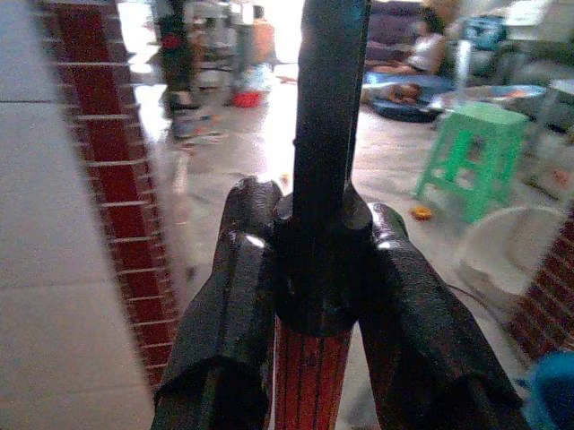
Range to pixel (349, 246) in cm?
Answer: 7.3 centimeters
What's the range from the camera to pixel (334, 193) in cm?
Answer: 6.9 centimeters
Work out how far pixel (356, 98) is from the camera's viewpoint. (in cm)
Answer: 6.4 centimeters
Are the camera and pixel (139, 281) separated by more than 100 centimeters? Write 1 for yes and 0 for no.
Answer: 0
